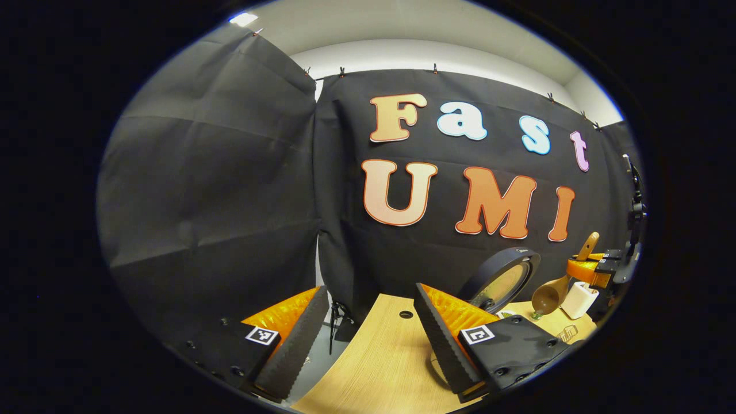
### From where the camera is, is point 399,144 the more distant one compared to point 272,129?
yes

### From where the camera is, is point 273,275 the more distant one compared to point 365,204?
no

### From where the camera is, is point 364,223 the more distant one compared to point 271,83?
yes

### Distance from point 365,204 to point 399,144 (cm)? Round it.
34

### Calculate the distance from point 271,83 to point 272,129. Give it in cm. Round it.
25

